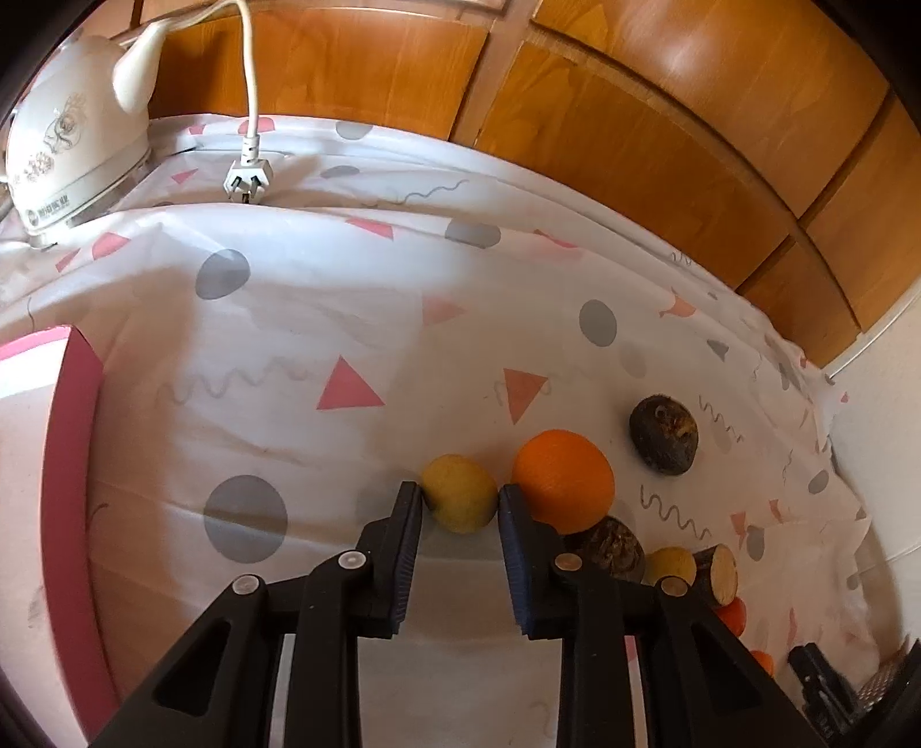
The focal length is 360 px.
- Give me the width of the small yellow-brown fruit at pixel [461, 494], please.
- approx. 0.022 meters
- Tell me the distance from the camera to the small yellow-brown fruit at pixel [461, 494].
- approx. 0.108 meters
